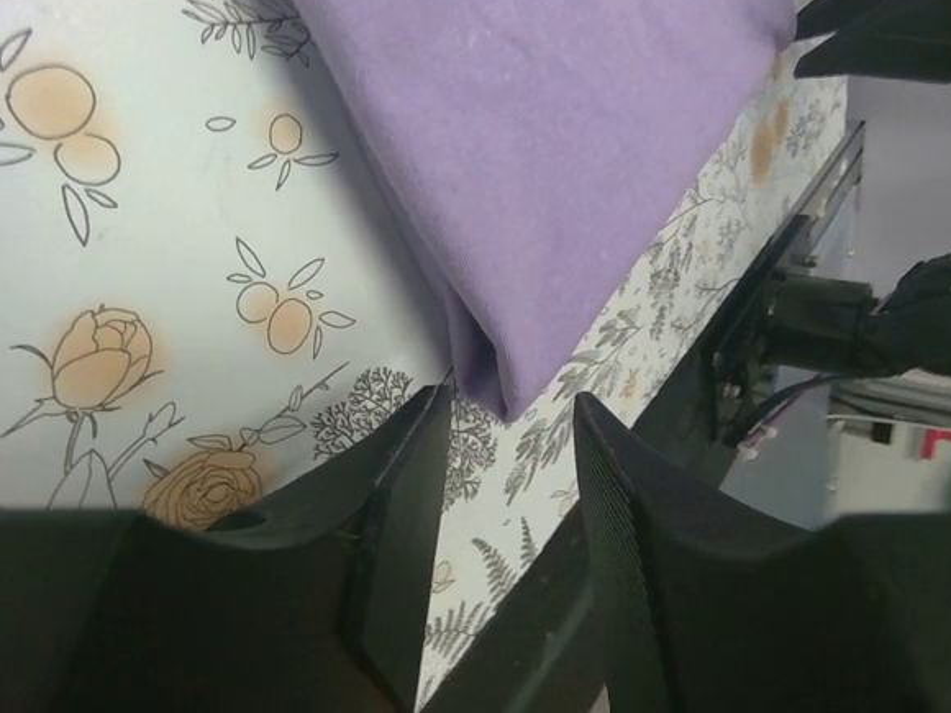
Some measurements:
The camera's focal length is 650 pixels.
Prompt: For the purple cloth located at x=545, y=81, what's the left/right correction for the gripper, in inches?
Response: Right 0.4 inches

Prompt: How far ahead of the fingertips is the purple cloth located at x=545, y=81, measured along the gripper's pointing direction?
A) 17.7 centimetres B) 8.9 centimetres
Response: B

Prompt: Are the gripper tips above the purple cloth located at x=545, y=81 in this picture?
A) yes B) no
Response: B

